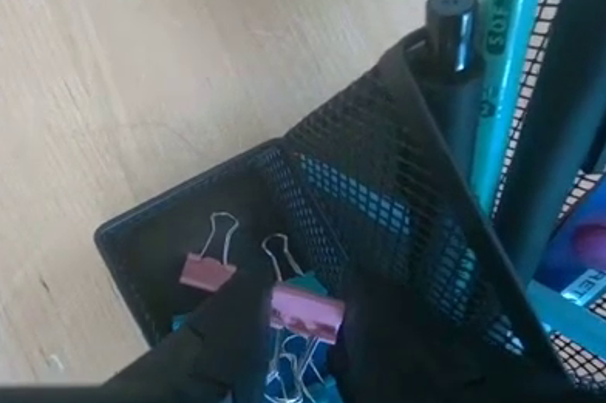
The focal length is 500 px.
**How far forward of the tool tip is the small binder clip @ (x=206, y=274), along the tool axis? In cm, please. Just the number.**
3.4

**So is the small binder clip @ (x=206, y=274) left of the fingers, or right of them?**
left

